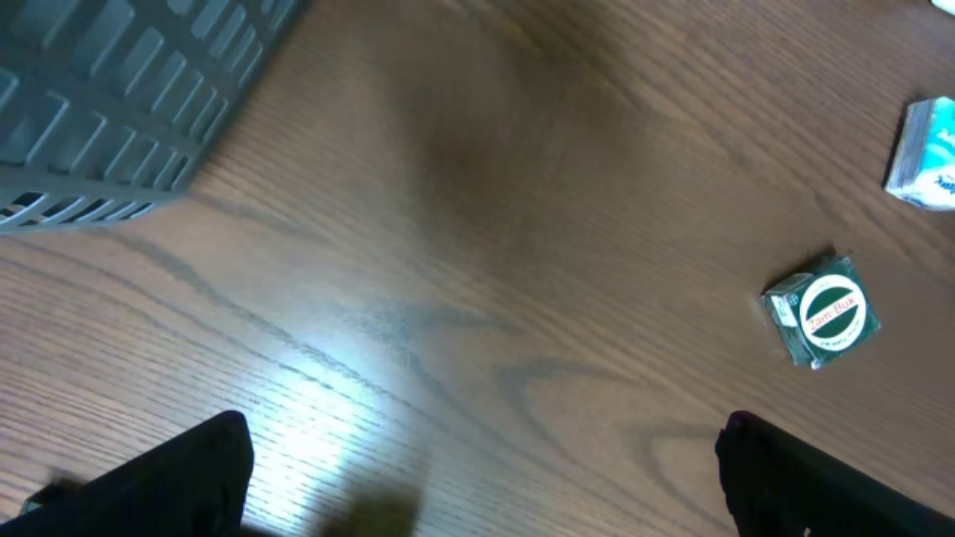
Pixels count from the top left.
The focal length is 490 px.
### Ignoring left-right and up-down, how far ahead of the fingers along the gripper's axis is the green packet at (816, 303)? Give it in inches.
Still 9 inches.

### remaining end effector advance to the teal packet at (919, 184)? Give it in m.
Approx. 0.28 metres.

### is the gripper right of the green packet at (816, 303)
No

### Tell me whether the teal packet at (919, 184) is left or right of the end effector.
right

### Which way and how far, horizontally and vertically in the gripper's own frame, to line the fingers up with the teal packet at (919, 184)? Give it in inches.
To center the teal packet at (919, 184) on the tool axis, the gripper moves 13 inches to the right and 1 inch down.

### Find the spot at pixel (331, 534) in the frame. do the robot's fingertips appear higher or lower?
In the frame, the robot's fingertips appear higher than the spot at pixel (331, 534).

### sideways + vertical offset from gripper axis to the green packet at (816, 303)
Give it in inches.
It's 10 inches to the right and 4 inches down.

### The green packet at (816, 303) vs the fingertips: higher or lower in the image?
The green packet at (816, 303) is higher in the image.

